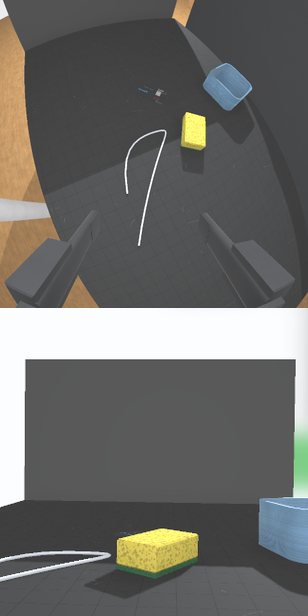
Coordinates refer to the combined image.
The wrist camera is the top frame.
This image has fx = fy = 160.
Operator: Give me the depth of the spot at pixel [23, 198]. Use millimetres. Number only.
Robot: 912
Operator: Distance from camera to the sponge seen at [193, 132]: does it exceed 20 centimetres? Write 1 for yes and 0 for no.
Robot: 1
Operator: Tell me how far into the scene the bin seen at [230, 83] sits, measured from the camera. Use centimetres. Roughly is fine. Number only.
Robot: 55
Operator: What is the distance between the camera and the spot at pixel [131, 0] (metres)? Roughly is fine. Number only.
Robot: 0.52
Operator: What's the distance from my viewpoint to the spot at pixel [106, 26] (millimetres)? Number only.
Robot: 560
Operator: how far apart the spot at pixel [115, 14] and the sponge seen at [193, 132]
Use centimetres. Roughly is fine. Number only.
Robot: 68
